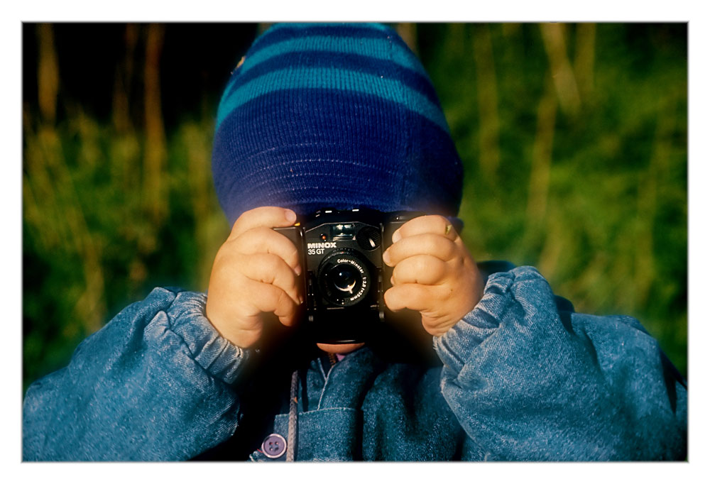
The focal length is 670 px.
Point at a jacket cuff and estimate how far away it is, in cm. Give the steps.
Location: (482, 316)
Opposite edges: (444, 364), (526, 266)
Size in pixels = √((526 - 444)² + (364 - 266)²) = 128 px
Physical size ≈ 7.0 cm
Depth = focal length × physical size / size in pixels = 670 × 7.0 / 128 = 36.6 cm
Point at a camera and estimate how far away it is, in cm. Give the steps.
Location: (346, 271)
Opposite edges: (346, 210), (346, 342)
Size in pixels = 342 - 210 = 132 px
Physical size ≈ 7.4 cm
Depth = focal length × physical size / size in pixels = 670 × 7.4 / 132 = 37.6 cm
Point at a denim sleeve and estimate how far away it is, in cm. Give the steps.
Location: (558, 380)
Opposite edges: (434, 339), (686, 424)
Size in pixels = √((686 - 434)² + (424 - 339)²) = 266 px
Physical size ≈ 14.3 cm
Depth = focal length × physical size / size in pixels = 670 × 14.3 / 266 = 36.0 cm
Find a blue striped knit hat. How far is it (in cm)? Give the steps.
Location: (334, 125)
Opposite edges: (219, 113), (453, 143)
Size in pixels = √((453 - 219)² + (143 - 113)²) = 236 px
Physical size ≈ 15.2 cm
Depth = focal length × physical size / size in pixels = 670 × 15.2 / 236 = 43.2 cm
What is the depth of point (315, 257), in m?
0.375
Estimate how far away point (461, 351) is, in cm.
36.4
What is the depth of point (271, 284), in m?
0.366
